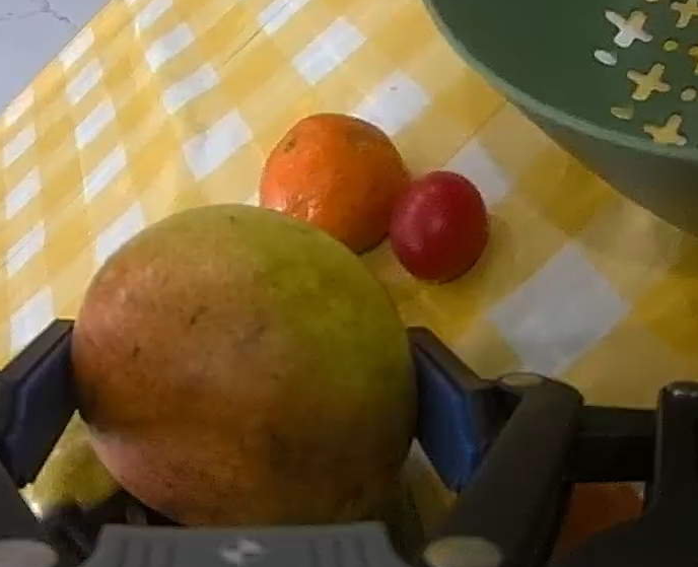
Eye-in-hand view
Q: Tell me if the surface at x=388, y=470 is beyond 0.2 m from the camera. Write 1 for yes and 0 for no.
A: 0
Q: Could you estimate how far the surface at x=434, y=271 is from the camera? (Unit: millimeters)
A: about 206 mm
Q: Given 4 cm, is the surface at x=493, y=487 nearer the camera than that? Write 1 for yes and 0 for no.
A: 0
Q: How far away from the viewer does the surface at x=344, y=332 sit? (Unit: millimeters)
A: about 118 mm
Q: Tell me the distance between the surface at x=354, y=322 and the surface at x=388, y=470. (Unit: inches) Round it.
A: about 1 in
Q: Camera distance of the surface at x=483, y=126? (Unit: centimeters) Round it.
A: about 23 cm
